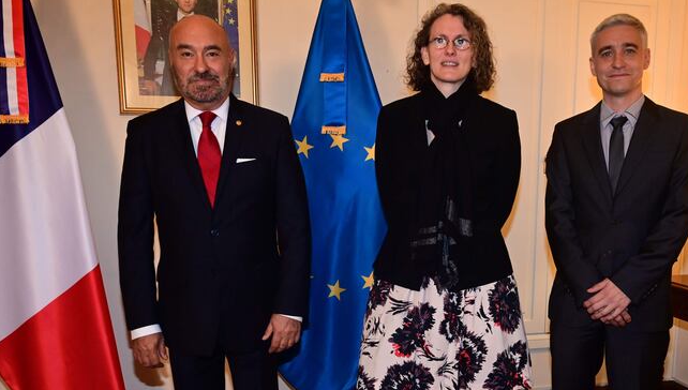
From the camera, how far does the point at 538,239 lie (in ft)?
9.19

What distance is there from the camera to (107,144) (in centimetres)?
239

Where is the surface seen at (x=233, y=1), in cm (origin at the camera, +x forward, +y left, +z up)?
(240, 54, 94)

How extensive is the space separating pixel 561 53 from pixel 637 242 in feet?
4.66

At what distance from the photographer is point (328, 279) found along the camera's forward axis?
89.2 inches

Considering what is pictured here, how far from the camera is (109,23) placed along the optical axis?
2.34 metres

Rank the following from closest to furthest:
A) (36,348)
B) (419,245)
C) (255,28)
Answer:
1. (419,245)
2. (36,348)
3. (255,28)

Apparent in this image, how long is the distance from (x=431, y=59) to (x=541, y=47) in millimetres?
1260

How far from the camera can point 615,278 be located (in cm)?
167

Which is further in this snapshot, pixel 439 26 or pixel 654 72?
pixel 654 72

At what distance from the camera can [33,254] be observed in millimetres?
2017

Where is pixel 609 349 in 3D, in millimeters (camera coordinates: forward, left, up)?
(1736, -953, -556)

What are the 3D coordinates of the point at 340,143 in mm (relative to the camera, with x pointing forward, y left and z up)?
(2239, 16, 236)

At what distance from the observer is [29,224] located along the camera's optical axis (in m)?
2.02

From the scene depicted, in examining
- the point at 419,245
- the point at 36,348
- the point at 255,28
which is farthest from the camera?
the point at 255,28

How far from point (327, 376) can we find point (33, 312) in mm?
1263

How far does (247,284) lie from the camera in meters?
1.62

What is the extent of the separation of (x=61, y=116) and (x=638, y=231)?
7.40 ft

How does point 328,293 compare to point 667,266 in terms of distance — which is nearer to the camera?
point 667,266

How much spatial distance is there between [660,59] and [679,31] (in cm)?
19

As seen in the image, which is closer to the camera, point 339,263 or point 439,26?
point 439,26

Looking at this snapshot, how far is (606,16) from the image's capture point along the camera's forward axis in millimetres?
2724

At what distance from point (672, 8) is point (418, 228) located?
2.33 meters
